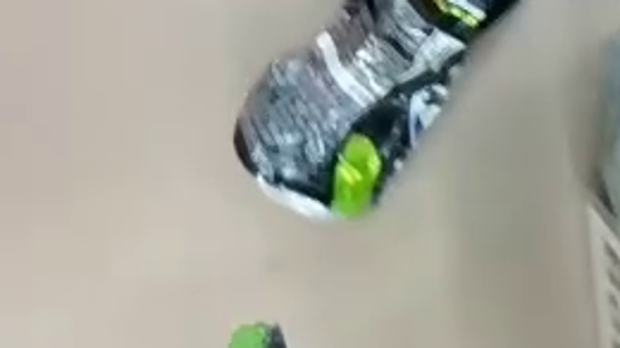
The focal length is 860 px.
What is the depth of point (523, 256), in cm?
36.2
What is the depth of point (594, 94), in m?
0.342
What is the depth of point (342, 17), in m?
0.323
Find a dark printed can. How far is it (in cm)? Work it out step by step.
Location: (335, 115)
Edge pixels: (329, 26), (441, 106)
Apparent span = sqrt((441 - 329)^2 + (106 - 26)^2) = 138 px
True span ≈ 5.3 cm
Distance from the camera = focal length * true span / apparent span = 860 * 5.3 / 138 = 33.0 cm
